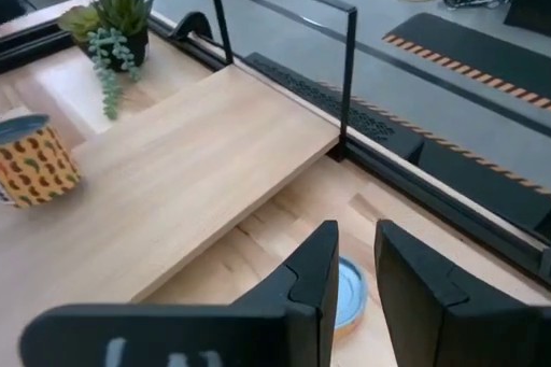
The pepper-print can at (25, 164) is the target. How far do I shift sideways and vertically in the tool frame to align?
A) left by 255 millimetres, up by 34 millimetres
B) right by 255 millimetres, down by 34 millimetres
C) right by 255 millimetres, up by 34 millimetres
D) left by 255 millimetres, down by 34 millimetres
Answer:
D
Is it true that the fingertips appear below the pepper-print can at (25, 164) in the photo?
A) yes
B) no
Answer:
A
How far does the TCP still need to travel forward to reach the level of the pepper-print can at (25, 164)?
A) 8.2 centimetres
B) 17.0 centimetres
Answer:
B
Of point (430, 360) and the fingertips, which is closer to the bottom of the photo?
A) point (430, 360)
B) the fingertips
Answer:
A
